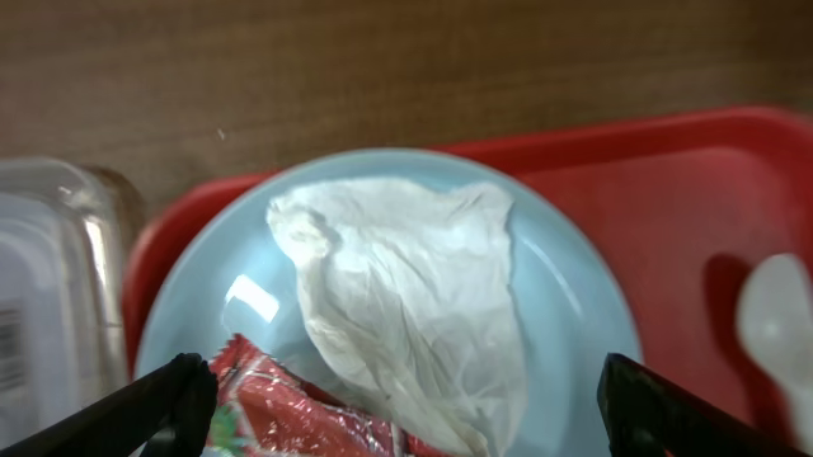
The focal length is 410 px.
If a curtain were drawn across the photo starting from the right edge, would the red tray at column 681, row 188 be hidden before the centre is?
Yes
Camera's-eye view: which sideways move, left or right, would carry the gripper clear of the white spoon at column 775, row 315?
Left
